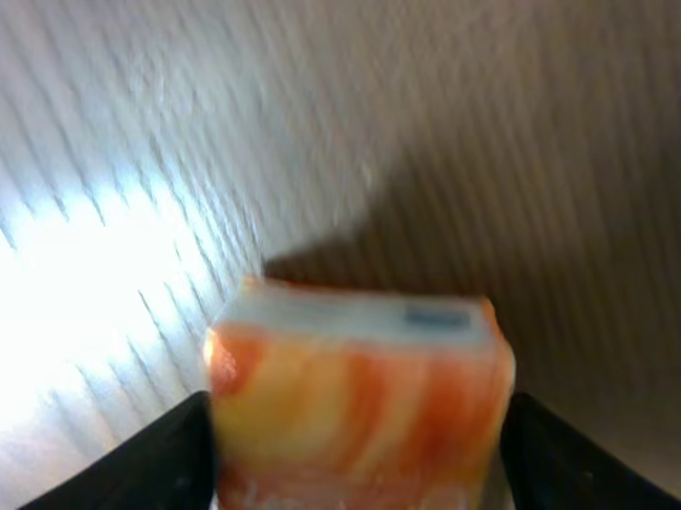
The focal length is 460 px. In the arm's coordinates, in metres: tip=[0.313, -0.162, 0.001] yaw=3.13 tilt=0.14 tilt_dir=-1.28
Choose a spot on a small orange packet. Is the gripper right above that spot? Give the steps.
Small orange packet: pixel (361, 377)
Going straight down, the gripper lands at: (351, 418)
Offset right in the image ≈ 0.003 m
Offset up in the image ≈ 0.019 m
Image right, in the arm's axes = (cos(yaw), sin(yaw)) = (cos(3.13), sin(3.13)) = (-1.000, 0.012)
Image up, in the arm's axes = (-sin(yaw), cos(yaw)) = (-0.012, -1.000)
Move = offset right × image right + offset up × image up = 0.003 × (-1.000, 0.012) + 0.019 × (-0.012, -1.000) = (-0.003, -0.019) m
Target = tip + move = (0.313, -0.162) + (-0.003, -0.019) = (0.310, -0.181) m
Length of the move = √((-0.003)² + (-0.019)²) = 0.019 m
Lined up (within 0.02 m)? 0.019 < 0.02, so yes
